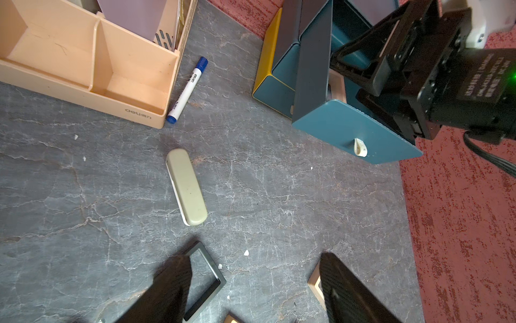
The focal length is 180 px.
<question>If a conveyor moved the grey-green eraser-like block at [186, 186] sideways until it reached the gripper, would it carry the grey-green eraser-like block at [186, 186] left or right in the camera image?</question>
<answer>right</answer>
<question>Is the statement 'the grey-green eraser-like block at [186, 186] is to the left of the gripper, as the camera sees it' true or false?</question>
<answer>true</answer>
